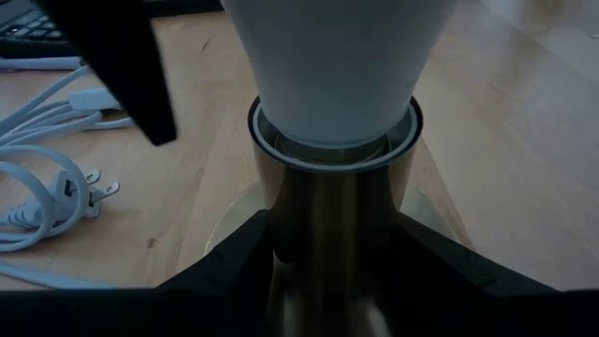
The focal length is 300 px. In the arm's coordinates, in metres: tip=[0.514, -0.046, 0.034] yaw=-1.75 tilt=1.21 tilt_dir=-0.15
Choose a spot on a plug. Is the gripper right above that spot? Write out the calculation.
Plug: at (56, 188)
Spot straight below the gripper: (330, 269)
Gap right in the picture: about -0.133 m
Gap up in the picture: about 0.036 m
Picture right, in the arm's axes = (cos(yaw), sin(yaw)) = (cos(-1.75), sin(-1.75)) = (-0.178, -0.984)
Picture up, in the arm's axes = (-sin(yaw), cos(yaw)) = (0.984, -0.178)
Move = gap right * picture right + gap up * picture up = -0.133 * (-0.178, -0.984) + 0.036 * (0.984, -0.178) = (0.059, 0.124) m
Target = tip + move = (0.514, -0.046) + (0.059, 0.124) = (0.573, 0.078) m
Distance to move = sqrt(0.059^2 + 0.124^2) = 0.137 m
Lined up (within 0.02 m)? 0.137 >= 0.02, so no
